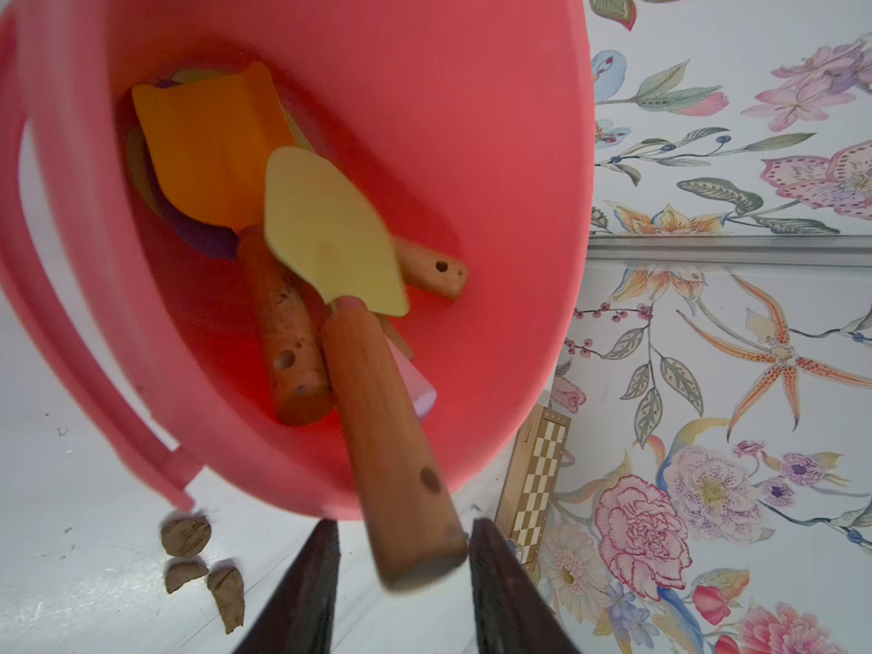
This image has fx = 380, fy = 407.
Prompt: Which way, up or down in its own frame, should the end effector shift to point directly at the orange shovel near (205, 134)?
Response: up

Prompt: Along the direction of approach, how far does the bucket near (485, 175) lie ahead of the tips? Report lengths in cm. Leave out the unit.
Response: 16.5

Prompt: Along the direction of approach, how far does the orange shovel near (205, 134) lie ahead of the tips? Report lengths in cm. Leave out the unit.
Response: 14.9

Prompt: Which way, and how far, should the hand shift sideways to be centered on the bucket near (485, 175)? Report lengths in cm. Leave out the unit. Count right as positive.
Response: 4.4

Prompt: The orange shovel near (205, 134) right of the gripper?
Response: no

